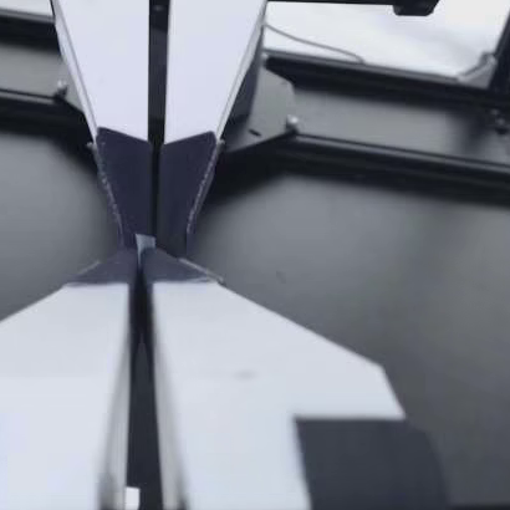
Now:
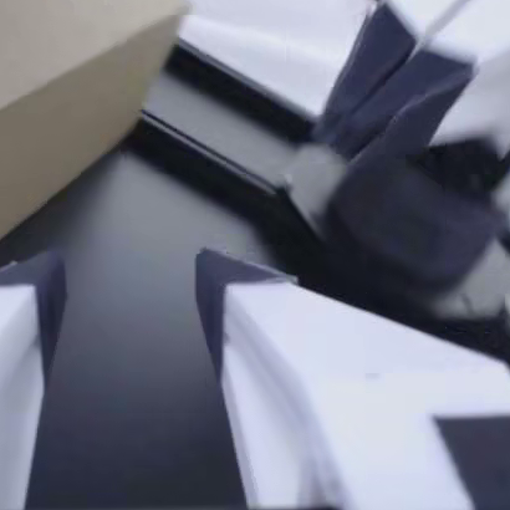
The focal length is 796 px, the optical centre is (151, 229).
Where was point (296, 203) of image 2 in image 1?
[73, 102]
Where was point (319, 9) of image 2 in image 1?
out of view
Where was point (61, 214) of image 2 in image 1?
out of view
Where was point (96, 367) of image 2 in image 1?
out of view
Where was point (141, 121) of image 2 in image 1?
out of view
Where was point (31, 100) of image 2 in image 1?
out of view
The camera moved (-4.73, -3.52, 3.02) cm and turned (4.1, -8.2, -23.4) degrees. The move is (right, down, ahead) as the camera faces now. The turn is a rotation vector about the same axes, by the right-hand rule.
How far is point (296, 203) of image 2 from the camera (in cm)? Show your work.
Match in image 1: (73, 102)
Lens distortion: small
With the camera's turn undone = (73, 102) rotated by (-4.1, 8.2, 23.4) degrees = (229, 161)
Disparity in x = 229 - 296 = -67 px
Pixels from centre = 229 - 151 = 78 px
Depth = (focal length * move right - pixels from centre * move ahead) / disparity = (796 * (-4.73) - 78 * 3.02) / (-67) = (-3765.08 - 235.56) / (-67) = -4000.64 / (-67) = 59.7 cm
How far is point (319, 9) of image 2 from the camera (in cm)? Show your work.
Match in image 1: out of view, so can't triangulate
Estimated depth ≈ 87.1 cm
